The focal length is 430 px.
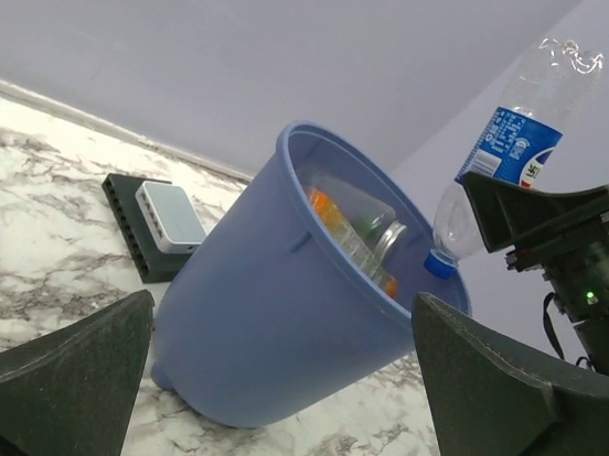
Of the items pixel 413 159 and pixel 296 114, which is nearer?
pixel 296 114

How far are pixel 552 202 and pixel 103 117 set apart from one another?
631mm

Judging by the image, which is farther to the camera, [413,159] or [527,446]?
[413,159]

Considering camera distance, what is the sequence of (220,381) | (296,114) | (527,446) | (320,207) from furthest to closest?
1. (296,114)
2. (220,381)
3. (320,207)
4. (527,446)

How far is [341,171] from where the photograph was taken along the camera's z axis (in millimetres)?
496

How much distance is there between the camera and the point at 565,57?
0.370 m

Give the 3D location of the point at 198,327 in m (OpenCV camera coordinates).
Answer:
(-0.098, 0.092, 0.393)

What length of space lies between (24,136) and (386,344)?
20.00 inches

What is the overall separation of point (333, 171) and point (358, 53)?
1.203 feet

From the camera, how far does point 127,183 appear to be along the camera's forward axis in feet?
1.894

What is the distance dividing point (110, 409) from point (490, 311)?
84.9cm

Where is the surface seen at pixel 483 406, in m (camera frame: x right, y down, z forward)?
(0.038, 0.038, 0.090)

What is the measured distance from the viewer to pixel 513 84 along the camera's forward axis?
394mm

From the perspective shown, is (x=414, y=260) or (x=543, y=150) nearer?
(x=543, y=150)

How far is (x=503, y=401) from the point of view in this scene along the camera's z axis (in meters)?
0.081

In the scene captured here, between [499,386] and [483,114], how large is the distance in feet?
3.143

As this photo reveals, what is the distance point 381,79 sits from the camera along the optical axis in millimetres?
830

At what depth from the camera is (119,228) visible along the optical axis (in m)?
0.550

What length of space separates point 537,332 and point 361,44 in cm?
60.3

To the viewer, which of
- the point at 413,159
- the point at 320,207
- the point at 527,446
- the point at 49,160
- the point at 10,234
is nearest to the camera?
the point at 527,446

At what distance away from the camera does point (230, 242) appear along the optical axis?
37.3cm

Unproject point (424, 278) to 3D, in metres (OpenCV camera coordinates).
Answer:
(0.129, 0.054, 0.466)

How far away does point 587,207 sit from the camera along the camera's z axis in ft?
1.082
